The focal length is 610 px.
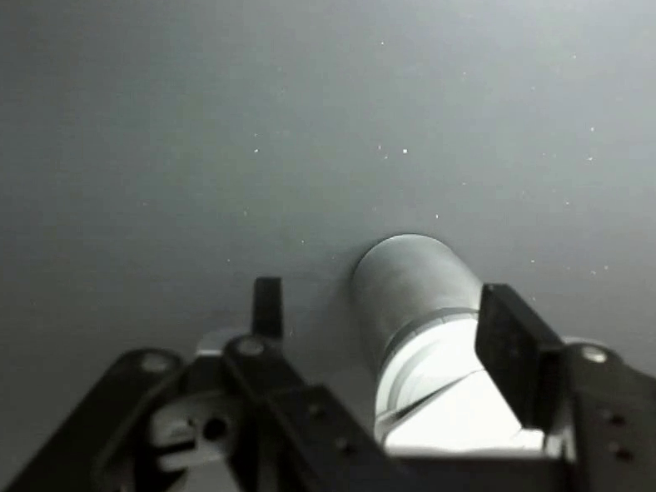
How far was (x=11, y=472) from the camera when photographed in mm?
560

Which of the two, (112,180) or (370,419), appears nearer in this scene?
(112,180)

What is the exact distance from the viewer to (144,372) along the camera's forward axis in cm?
11.0

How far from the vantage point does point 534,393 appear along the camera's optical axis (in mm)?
140

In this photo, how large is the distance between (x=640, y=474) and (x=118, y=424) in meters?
0.076

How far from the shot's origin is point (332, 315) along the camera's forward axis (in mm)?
529

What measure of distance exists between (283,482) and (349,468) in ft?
0.078

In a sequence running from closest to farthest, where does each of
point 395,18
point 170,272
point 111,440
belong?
point 111,440 < point 395,18 < point 170,272

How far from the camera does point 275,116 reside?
499 mm

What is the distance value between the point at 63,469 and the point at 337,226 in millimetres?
435

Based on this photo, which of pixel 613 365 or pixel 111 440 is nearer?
pixel 111 440

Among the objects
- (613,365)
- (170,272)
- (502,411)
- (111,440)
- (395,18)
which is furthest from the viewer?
(170,272)

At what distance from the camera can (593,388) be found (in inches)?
4.36

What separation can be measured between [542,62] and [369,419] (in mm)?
329

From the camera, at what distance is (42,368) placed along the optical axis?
54.0 cm

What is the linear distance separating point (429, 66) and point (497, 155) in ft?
0.295

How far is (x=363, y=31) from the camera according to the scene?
48.8 cm

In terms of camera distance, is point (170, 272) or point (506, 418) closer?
point (506, 418)

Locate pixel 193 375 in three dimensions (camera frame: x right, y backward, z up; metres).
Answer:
(-0.027, -0.122, -0.026)

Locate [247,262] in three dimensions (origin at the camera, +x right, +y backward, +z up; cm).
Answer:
(-7.0, -52.1, -1.4)

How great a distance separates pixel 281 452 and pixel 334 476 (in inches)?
0.57

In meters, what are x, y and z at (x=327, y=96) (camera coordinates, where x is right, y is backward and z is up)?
(-0.001, -0.496, 0.121)

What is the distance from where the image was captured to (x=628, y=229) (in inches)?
20.27
